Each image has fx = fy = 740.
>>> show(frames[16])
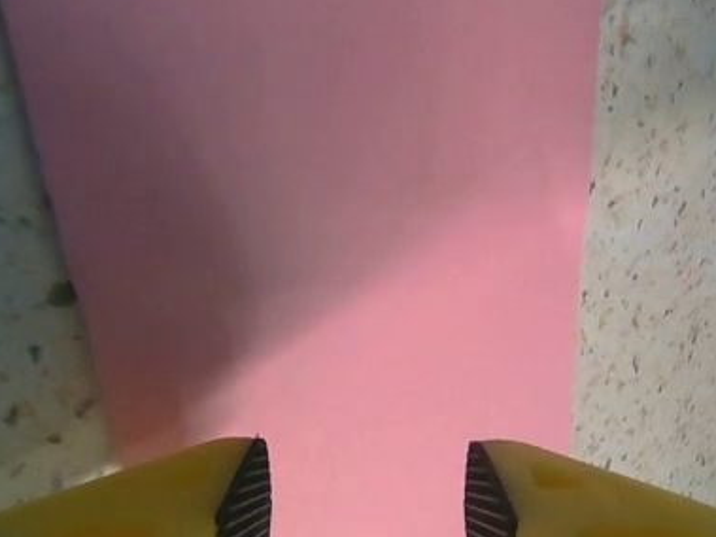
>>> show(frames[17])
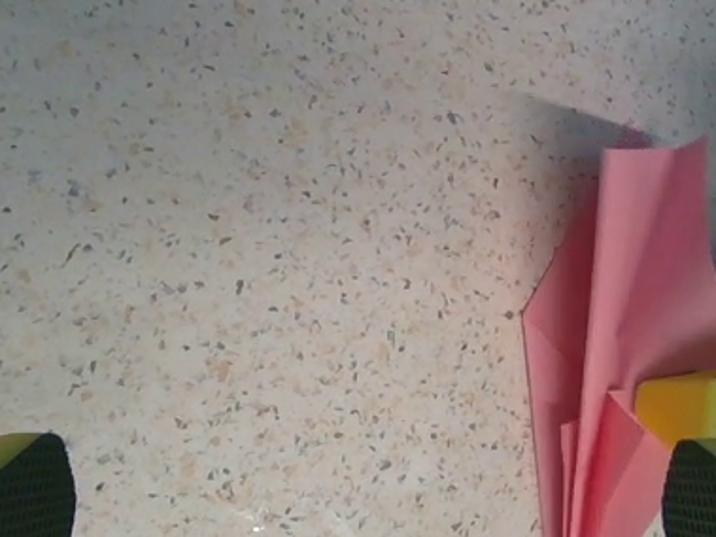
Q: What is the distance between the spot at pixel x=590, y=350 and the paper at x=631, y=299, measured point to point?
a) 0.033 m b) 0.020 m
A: a
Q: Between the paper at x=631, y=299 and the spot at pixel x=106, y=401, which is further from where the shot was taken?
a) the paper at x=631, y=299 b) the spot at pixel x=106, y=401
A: a
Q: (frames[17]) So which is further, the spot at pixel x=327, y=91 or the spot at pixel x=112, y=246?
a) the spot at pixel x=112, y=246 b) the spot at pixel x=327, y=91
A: b
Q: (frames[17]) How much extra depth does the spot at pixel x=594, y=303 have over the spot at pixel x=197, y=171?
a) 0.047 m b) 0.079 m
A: a
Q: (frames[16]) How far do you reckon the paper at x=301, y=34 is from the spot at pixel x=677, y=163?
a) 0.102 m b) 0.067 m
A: a
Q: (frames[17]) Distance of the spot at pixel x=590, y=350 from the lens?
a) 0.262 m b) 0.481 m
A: a
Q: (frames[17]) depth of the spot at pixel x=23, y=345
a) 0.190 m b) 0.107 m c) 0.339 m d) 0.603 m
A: a
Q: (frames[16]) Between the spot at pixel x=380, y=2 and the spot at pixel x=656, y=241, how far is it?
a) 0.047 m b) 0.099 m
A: b
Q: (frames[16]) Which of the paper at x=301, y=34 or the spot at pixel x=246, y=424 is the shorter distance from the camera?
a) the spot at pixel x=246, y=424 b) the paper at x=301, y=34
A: b
